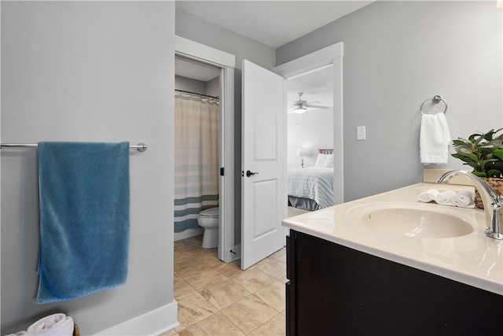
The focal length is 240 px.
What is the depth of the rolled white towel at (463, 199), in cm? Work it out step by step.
Opposite edges: (454, 199), (473, 199)
True size ≈ 8.1 cm
Size in the image = 473 − 454 = 19 px
Depth = focal length × true size ÷ size in the image = 240 × 8.1 ÷ 19 = 102.3 cm
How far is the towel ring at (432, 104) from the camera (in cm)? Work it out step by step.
Opposite edges: (419, 107), (447, 107)
True size ≈ 20.1 cm
Size in the image = 447 − 419 = 28 px
Depth = focal length × true size ÷ size in the image = 240 × 20.1 ÷ 28 = 172.3 cm
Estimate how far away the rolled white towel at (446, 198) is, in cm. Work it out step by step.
Opposite edges: (435, 197), (454, 197)
True size ≈ 8.4 cm
Size in the image = 454 − 435 = 19 px
Depth = focal length × true size ÷ size in the image = 240 × 8.4 ÷ 19 = 106.1 cm
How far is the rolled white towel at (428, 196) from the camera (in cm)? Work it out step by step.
Opposite edges: (417, 198), (439, 193)
True size ≈ 10.0 cm
Size in the image = √((439 − 417)² + (198 − 193)²) = 23 px
Depth = focal length × true size ÷ size in the image = 240 × 10.0 ÷ 23 = 104.3 cm
